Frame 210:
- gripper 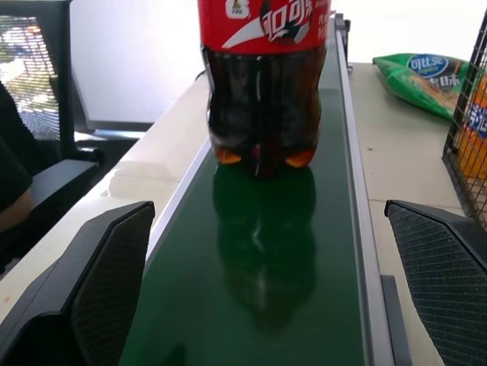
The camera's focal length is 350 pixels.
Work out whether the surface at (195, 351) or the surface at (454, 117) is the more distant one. The surface at (454, 117).
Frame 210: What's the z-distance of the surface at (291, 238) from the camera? 0.149 meters.
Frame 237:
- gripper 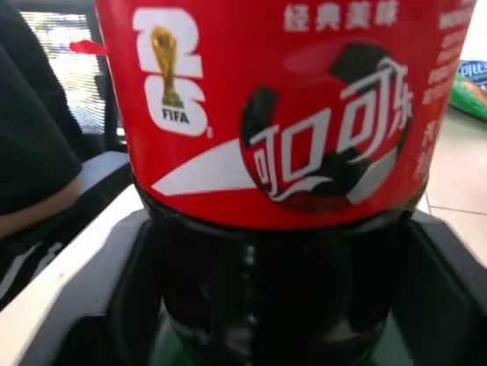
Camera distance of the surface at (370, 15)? 0.049 meters.
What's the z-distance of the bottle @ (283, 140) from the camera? 0.057 meters.
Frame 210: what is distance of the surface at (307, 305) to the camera 0.121 meters.
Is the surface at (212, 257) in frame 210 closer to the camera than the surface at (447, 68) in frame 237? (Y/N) N.
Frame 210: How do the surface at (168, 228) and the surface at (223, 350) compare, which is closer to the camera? The surface at (223, 350).
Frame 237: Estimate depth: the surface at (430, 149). 0.066 meters.
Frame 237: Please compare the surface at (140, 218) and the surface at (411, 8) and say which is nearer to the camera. The surface at (411, 8).
